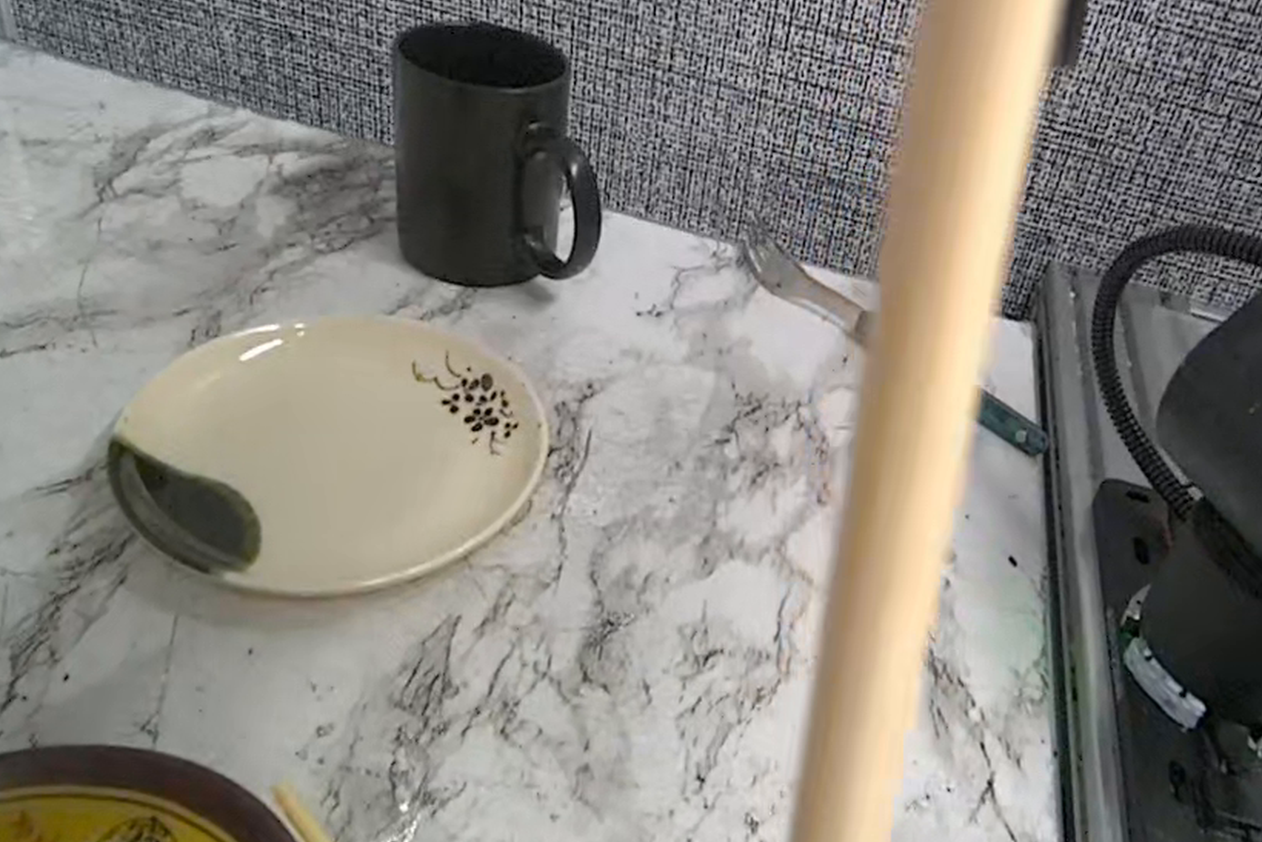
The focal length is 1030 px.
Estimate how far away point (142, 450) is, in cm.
35.8
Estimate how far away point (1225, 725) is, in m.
0.35
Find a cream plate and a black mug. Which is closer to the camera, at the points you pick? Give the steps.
Cream plate: pixel (367, 427), depth ≈ 39.8 cm
Black mug: pixel (490, 151), depth ≈ 46.6 cm
Comparison: 39.8 < 46.6
Closer: cream plate
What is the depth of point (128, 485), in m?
0.34
